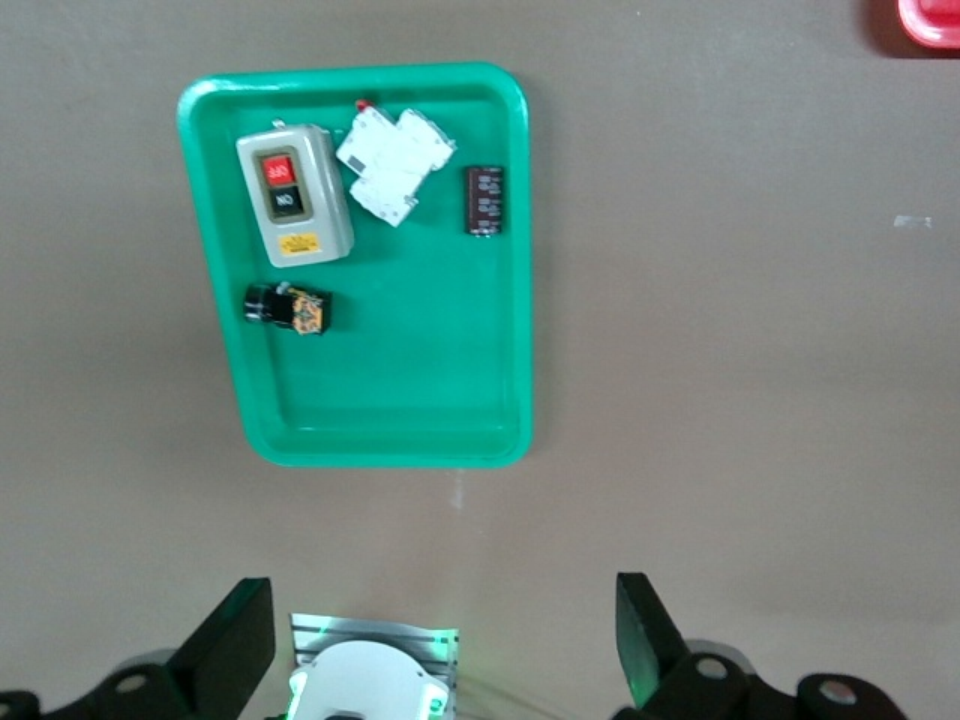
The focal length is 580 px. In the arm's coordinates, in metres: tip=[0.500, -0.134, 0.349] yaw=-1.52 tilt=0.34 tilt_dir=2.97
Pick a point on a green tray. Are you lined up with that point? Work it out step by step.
Green tray: pixel (495, 300)
Going straight down, the gripper lands at: (503, 267)
Offset right in the image ~ -0.006 m
Offset up in the image ~ -0.029 m
Image right, in the arm's axes = (cos(yaw), sin(yaw)) = (cos(-1.52), sin(-1.52)) = (0.051, -0.999)
Image up, in the arm's axes = (-sin(yaw), cos(yaw)) = (0.999, 0.051)
Move = offset right * image right + offset up * image up = -0.006 * (0.051, -0.999) + (-0.029) * (0.999, 0.051) = (-0.029, 0.005) m
New position = tip + move = (0.500, -0.134) + (-0.029, 0.005) = (0.471, -0.129) m
Length of the move = sqrt((-0.029)**2 + 0.005**2) = 0.029 m
Lined up (within 0.02 m)? 0.029 >= 0.02, so no
